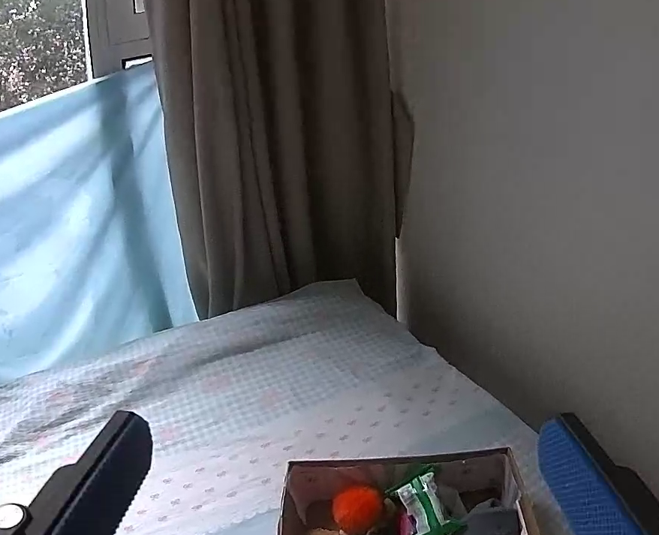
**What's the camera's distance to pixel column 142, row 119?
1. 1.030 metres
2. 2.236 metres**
1.

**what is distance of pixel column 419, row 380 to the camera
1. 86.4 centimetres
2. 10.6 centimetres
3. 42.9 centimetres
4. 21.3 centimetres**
1.

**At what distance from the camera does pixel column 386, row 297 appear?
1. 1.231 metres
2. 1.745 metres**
1.

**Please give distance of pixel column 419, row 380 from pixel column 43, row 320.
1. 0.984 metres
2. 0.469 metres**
1.

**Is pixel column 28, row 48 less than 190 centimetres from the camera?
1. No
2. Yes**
2.

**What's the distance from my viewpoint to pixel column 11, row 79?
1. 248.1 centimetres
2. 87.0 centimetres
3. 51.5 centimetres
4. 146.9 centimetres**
2.

